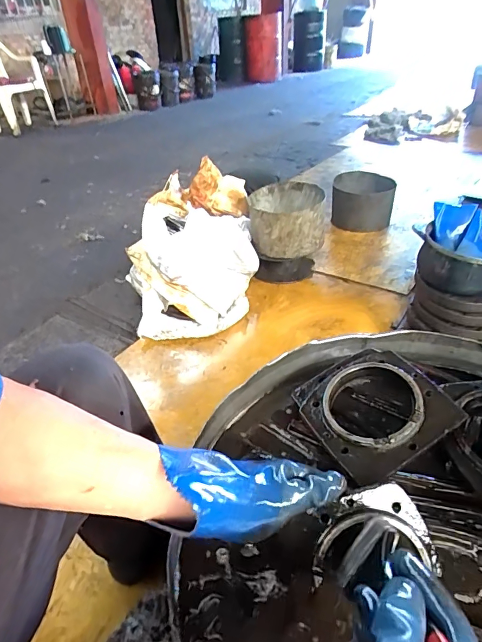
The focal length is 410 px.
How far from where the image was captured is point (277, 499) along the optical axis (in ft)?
1.321

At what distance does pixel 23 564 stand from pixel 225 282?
1.124 m

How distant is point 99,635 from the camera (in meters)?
0.710

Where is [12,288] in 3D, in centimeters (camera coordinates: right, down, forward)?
(-94.7, -13.3, 170.3)

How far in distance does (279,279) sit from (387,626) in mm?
1471

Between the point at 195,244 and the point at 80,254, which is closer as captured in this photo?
the point at 195,244

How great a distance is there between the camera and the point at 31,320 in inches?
59.74

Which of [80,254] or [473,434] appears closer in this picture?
[473,434]

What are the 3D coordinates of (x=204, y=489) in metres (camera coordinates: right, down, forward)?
(-0.032, 0.148, 0.363)

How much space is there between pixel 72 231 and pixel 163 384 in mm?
1301

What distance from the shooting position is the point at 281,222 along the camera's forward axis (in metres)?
1.406

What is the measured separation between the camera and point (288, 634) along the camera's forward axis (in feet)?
1.262

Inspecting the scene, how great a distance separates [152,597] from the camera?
0.706 m

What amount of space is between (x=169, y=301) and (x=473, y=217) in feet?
3.116

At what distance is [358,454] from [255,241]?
3.867 ft

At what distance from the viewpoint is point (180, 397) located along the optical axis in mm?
1194

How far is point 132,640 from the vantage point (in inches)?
25.65

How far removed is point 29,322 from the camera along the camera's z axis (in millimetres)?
1512

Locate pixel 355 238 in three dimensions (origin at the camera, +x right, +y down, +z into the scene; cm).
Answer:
(49.8, -35.6, 178.7)

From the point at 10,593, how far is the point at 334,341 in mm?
495

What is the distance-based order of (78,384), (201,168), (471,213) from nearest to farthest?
(78,384)
(471,213)
(201,168)

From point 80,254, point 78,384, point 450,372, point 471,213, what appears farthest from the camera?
point 80,254

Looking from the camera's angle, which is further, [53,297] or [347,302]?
[53,297]
